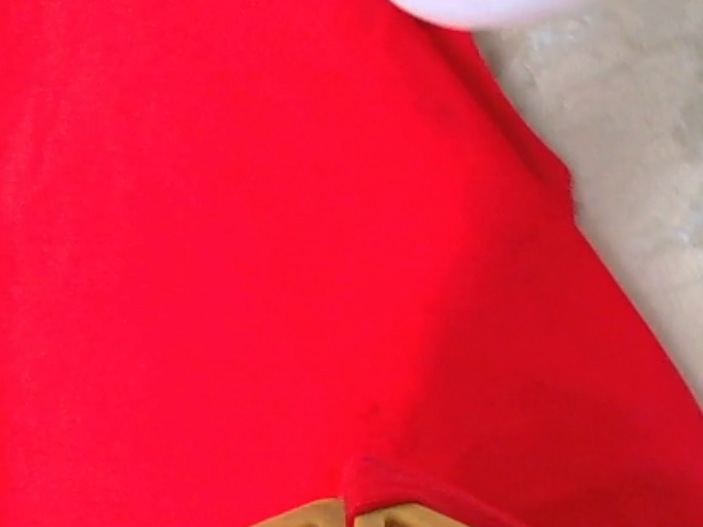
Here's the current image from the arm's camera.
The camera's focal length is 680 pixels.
Q: From this vantage point, how far off is the spot at [543, 5]? A rough figure will do.
A: 12 cm
Q: Depth estimate for the spot at [219, 346], please. A rough figure will do.
A: 29 cm
Q: How far off is the spot at [402, 288] from whoever took this picture? A rough figure will do.
A: 25 cm
Q: Looking at this photo, what's the depth of the spot at [626, 218]? A rough figure will do.
A: 21 cm
Q: From where this photo was taken, how far away is the spot at [197, 490]? A rough figure will do.
A: 30 cm
Q: How far is it from the spot at [248, 329] over to the spot at [626, 218]? A rough figure will do.
A: 15 cm
Q: distance from camera to the spot at [248, 329]? A rough figure will do.
A: 28 cm
